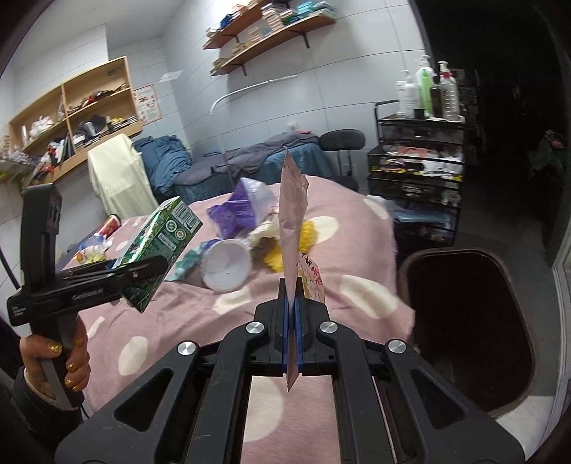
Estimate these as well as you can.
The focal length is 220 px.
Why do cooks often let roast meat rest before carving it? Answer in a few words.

So it keeps more juice.

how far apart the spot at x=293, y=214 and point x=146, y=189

The spot at x=293, y=214 and point x=146, y=189 sit about 72.4 inches from each other.

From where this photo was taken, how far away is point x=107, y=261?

The distance between the lens and point x=107, y=261 is 7.1 inches.

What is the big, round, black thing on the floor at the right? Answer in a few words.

It looks like a bin or basket.

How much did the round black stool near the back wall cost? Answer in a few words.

Can't tell from the photo.

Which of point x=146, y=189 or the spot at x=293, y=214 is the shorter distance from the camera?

Of point x=146, y=189 and the spot at x=293, y=214, the lower depth value goes to the spot at x=293, y=214.

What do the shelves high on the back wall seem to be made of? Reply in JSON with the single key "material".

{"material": "wood"}

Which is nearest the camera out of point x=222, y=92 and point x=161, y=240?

Looking at point x=222, y=92 and point x=161, y=240, what sits nearer the lens is point x=161, y=240.

